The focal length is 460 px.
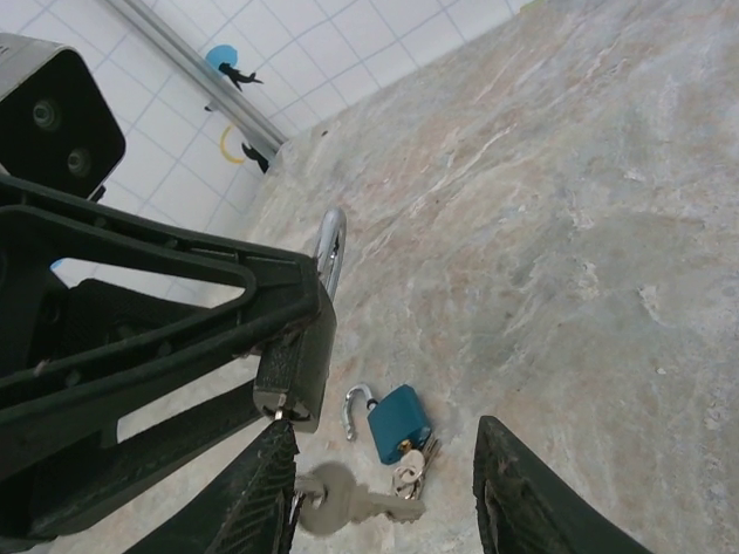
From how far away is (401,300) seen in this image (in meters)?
0.36

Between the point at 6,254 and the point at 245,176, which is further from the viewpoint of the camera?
the point at 245,176

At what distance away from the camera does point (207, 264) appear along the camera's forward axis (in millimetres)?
98

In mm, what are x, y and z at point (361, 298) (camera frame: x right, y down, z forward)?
(-7, 18, 401)

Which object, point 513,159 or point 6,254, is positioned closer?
point 6,254

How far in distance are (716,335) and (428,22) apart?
533 mm

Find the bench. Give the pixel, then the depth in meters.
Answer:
(581,227), 0.285 meters

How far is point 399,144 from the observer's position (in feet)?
1.70

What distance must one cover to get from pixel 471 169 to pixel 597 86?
11.4 centimetres

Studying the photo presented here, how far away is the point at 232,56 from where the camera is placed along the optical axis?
0.75 m

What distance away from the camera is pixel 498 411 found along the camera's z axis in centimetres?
25.3

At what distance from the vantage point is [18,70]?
12.3cm

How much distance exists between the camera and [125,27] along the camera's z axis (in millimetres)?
716

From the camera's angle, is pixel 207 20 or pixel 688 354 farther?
pixel 207 20

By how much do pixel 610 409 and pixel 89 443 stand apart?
211 millimetres

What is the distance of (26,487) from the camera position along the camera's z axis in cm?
10.7

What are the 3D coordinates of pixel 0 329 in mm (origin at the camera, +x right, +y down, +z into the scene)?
(-70, 10, 87)

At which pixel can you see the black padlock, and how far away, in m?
[298, 367], 0.095 m

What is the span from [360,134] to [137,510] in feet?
1.65

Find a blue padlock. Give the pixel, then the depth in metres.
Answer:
[397,421], 0.279 metres
